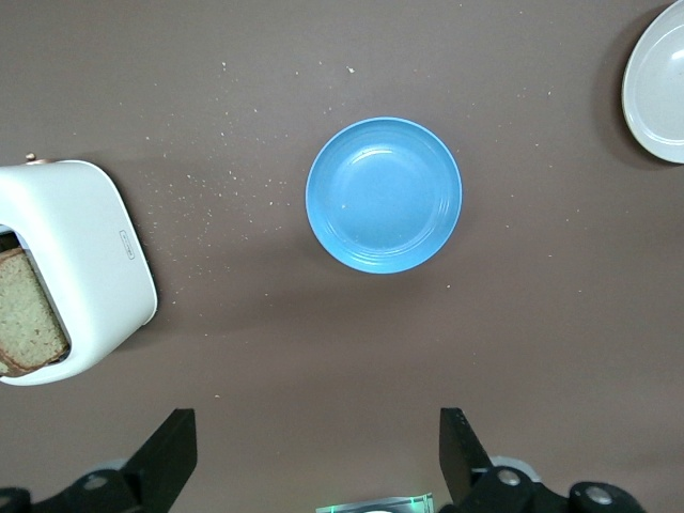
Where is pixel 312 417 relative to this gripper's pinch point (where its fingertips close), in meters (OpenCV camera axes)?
(-0.040, 0.178, 0.471)

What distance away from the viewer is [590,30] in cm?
50.0

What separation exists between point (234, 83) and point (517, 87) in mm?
352

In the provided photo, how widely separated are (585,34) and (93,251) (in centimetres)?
62.7

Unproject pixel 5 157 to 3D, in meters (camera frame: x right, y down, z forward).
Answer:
(-0.430, -0.131, 0.521)

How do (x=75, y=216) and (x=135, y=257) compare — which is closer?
(x=75, y=216)

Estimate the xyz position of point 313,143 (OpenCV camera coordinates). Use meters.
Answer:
(-0.041, -0.149, 0.527)

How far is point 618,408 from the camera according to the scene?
645 millimetres

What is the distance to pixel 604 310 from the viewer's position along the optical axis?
60.0cm

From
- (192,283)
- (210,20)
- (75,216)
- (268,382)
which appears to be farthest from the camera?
(268,382)

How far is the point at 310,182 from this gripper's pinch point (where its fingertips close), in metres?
0.39

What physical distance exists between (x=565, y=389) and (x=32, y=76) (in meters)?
0.84

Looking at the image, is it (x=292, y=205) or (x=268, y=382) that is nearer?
(x=292, y=205)

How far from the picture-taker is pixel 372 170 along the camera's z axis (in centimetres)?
53.1

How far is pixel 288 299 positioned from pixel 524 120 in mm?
392

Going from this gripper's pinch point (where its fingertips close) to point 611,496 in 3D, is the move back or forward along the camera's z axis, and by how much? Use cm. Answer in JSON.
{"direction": "back", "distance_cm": 7.2}

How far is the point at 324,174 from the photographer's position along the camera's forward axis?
1.723ft

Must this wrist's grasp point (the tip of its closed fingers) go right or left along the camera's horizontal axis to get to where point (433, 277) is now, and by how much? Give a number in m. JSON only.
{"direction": "right", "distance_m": 0.133}

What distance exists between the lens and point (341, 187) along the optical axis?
0.54m

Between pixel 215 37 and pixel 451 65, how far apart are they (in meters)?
0.29

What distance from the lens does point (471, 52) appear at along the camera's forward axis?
1.651 ft

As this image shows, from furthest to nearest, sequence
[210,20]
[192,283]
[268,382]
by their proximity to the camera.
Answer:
1. [268,382]
2. [192,283]
3. [210,20]

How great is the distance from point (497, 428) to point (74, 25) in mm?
795

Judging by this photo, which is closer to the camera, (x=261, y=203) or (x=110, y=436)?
(x=261, y=203)

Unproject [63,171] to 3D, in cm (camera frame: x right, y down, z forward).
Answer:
(-30.9, -9.8, 44.9)

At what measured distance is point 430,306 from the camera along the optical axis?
1.938 feet

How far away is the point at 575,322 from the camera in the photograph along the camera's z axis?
0.60m
